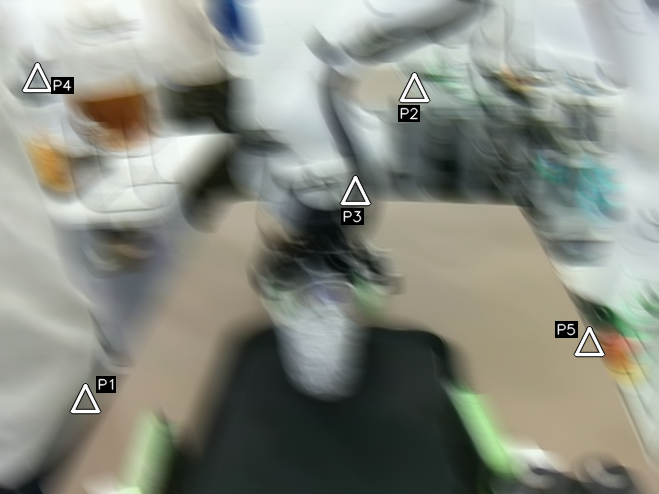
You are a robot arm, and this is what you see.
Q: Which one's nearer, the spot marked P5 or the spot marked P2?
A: the spot marked P5
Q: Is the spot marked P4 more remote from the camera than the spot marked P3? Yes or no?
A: yes
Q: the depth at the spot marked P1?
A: 0.545m
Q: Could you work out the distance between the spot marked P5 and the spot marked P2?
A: 2.256m
